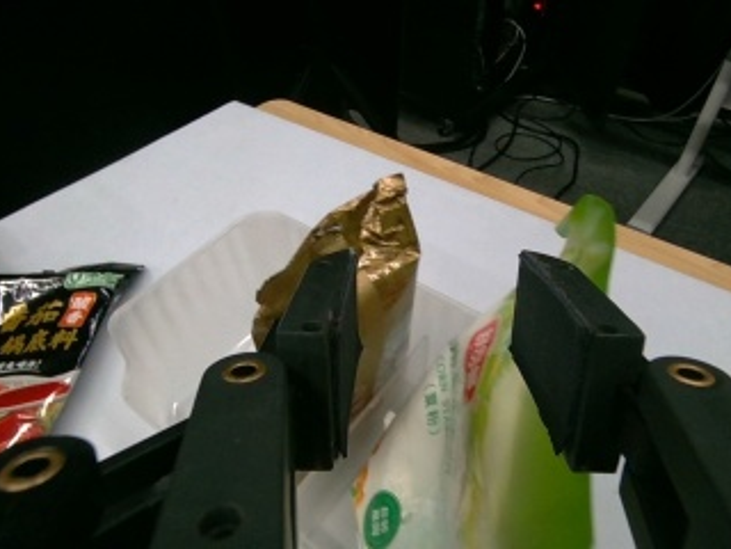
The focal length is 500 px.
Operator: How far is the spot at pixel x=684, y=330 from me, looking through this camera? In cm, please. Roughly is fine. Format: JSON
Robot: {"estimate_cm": 35}
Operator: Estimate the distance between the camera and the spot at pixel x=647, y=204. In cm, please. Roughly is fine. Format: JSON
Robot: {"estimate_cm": 141}
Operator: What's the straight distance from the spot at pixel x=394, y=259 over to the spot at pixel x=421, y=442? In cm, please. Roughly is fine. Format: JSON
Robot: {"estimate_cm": 9}
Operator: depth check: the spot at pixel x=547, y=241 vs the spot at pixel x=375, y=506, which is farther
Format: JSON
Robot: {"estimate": "spot at pixel x=547, y=241"}
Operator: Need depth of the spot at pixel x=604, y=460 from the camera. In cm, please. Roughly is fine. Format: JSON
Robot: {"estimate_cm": 8}
